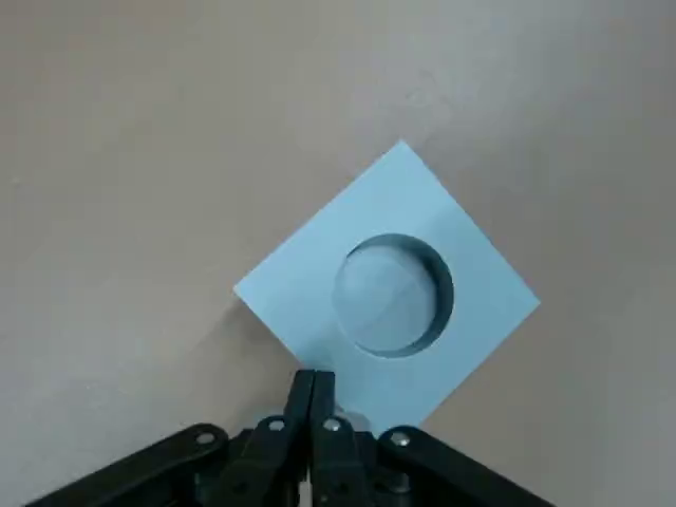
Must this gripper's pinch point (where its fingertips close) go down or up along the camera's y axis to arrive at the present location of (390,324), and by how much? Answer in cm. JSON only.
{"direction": "up", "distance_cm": 2.3}

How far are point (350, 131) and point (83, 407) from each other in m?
0.219

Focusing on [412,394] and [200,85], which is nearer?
[412,394]

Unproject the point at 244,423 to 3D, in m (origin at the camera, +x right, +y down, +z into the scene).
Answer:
(-0.055, 0.095, 0.237)

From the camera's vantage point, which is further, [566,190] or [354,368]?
[566,190]

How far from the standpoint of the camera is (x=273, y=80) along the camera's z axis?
0.241 meters

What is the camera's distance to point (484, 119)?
0.842 feet

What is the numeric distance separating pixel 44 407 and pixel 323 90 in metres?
0.239

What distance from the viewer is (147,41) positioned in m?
0.232

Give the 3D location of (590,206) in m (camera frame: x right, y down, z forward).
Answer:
(0.163, -0.034, 0.265)

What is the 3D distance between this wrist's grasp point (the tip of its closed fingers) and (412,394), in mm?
38

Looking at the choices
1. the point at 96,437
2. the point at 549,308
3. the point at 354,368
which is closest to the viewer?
the point at 354,368

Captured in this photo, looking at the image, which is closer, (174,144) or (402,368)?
(402,368)

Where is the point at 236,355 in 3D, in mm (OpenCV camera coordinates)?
(-60, 56, 237)

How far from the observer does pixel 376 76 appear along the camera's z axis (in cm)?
24.9

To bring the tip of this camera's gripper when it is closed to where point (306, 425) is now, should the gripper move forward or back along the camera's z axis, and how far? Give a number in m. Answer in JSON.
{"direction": "back", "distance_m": 0.035}

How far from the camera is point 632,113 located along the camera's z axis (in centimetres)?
26.9

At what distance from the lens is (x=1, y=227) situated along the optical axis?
0.729 ft

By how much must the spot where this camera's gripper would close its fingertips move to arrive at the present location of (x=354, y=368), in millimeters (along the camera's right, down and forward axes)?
(14, -8, 6)

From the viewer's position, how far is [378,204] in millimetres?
164

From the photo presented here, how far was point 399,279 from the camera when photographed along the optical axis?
177 millimetres

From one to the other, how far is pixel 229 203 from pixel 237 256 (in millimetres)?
31

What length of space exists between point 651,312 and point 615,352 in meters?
0.037

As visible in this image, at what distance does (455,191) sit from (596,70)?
0.127 m

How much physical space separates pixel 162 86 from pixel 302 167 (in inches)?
3.63

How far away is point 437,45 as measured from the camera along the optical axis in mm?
254

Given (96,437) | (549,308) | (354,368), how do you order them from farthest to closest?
(549,308)
(96,437)
(354,368)
